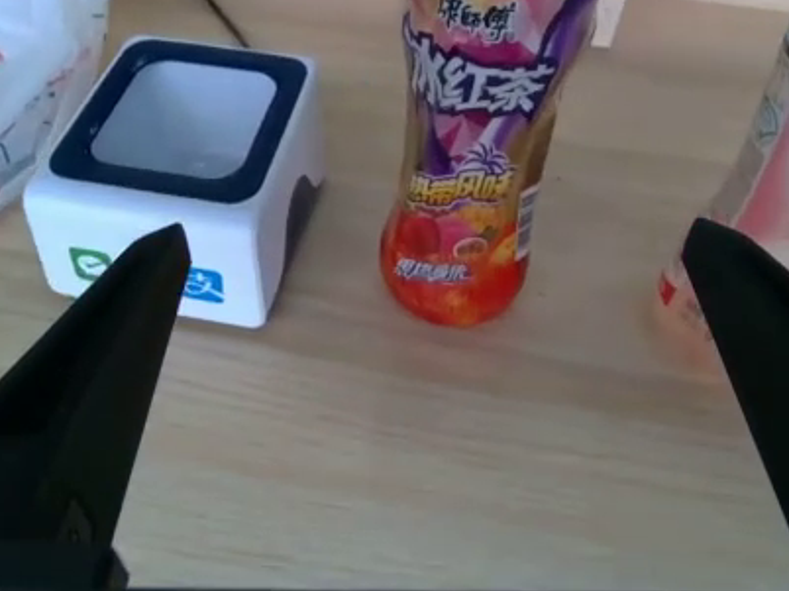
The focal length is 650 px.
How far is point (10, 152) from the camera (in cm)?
31.5
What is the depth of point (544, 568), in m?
0.22
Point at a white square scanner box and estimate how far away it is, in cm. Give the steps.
Pixel: (189, 148)
Opposite edges: (52, 153), (314, 199)
Apparent size = √((314 - 52)² + (199 - 153)²) = 266 px
True size ≈ 11.3 cm
Depth = focal length × true size / apparent size = 650 × 11.3 / 266 = 27.6 cm
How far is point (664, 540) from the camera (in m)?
0.23
